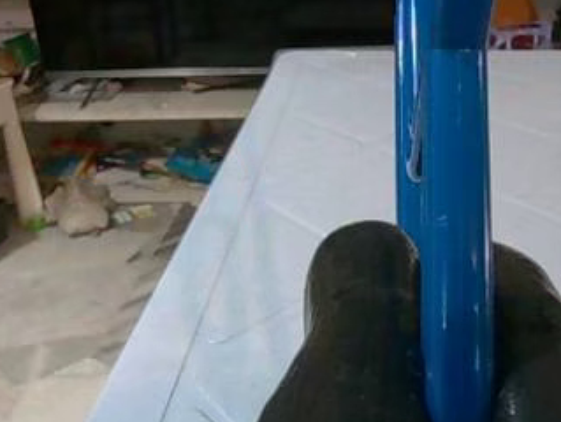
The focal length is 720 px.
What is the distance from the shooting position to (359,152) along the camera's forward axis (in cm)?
49.2

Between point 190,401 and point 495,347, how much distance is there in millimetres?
211

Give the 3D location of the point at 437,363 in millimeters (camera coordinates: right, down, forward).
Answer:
(14, 14, 64)

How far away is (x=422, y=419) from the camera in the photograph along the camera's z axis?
62mm

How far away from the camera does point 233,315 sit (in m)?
0.312

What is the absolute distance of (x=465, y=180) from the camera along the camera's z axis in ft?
0.222

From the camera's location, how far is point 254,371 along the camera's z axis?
273mm

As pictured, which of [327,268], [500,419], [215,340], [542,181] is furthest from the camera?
[542,181]

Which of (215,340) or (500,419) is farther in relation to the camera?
(215,340)

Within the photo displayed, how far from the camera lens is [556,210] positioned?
15.23 inches

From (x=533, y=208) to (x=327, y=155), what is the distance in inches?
5.96

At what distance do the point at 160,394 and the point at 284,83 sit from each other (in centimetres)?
45.2

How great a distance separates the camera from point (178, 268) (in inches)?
14.07

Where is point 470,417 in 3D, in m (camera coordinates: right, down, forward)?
(0.017, 0.019, 0.063)

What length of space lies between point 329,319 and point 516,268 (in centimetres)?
2.1

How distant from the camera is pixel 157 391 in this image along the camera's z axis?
270 millimetres

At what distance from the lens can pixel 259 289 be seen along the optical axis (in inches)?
13.02

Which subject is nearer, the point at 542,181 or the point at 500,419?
the point at 500,419

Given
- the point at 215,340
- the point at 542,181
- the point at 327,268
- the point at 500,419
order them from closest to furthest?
the point at 500,419 → the point at 327,268 → the point at 215,340 → the point at 542,181

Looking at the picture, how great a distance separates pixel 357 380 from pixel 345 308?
11 mm

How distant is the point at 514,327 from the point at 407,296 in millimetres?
12

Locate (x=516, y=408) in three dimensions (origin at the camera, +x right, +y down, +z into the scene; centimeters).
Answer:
(2.0, 1.7, 6.0)

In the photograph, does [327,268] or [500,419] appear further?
[327,268]
